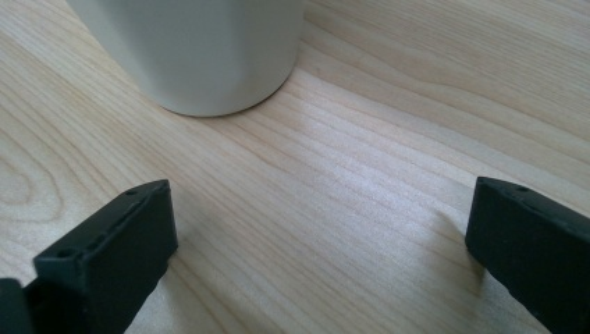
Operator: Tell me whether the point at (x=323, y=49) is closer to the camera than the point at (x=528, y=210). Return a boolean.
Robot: False
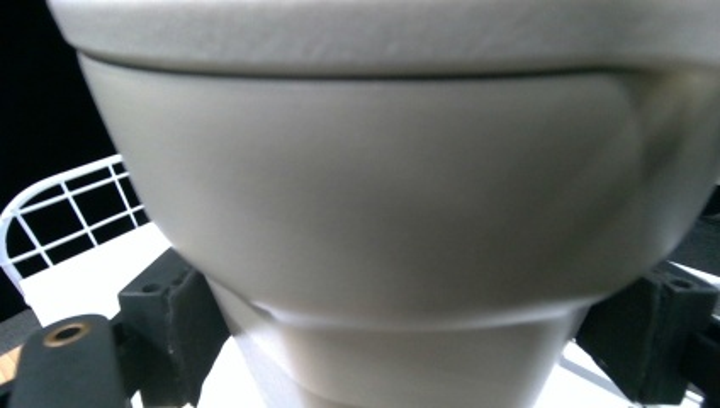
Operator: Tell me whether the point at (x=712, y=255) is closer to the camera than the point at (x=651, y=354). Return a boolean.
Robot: False
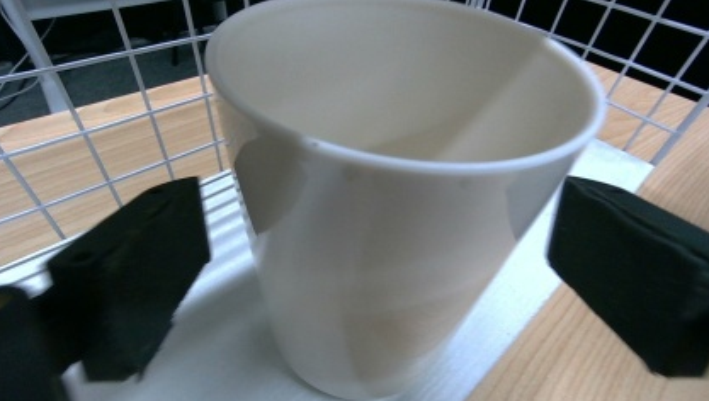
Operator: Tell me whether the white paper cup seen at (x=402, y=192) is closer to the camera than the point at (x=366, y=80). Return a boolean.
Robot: True
